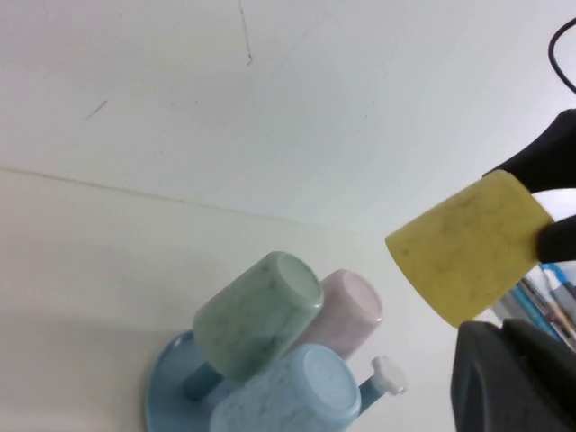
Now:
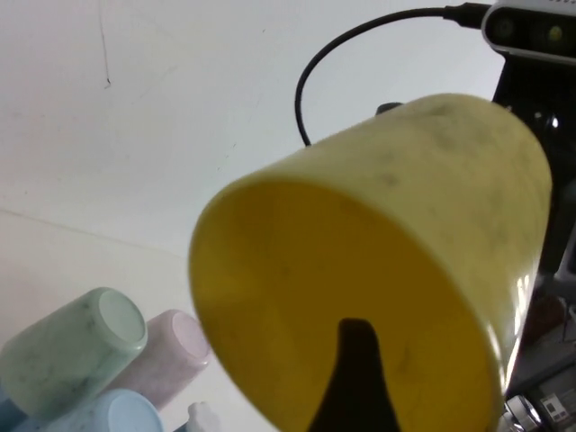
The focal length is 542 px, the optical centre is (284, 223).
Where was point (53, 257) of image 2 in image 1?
[216, 238]
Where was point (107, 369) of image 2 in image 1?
[292, 327]
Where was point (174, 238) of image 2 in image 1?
[320, 210]
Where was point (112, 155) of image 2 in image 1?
[258, 132]
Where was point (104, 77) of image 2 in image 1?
[245, 54]
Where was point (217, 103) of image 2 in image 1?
[352, 63]
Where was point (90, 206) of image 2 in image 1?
[242, 186]
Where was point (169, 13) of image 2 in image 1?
out of view
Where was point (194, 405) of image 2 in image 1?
[377, 358]
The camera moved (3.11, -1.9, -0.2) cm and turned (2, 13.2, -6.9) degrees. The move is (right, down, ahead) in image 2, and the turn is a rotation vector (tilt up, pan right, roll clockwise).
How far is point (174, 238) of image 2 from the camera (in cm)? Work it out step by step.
Match in image 1: (320, 210)
Lens distortion: small
Without the rotation = (320, 210) rotated by (-2, -13.2, 6.9) degrees = (195, 226)
Disparity in x = 195 − 174 = 21 px
Pixels from centre = 195 − 284 = -89 px
Depth = (focal length × move right − pixels from centre × move ahead) / disparity = (542 × 3.11 − (-89) × (-0.2)) / 21 = (1685.62 − 17.8) / 21 = 1667.82 / 21 = 79.4 cm
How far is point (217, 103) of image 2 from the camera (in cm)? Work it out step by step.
Match in image 1: (352, 63)
Lens distortion: small
Without the rotation = (352, 63) rotated by (-2, -13.2, 6.9) degrees = (244, 86)
Disparity in x = 244 − 217 = 27 px
Pixels from centre = 244 − 284 = -40 px
Depth = (focal length × move right − pixels from centre × move ahead) / disparity = (542 × 3.11 − (-40) × (-0.2)) / 27 = (1685.62 − 8) / 27 = 1677.62 / 27 = 62.1 cm
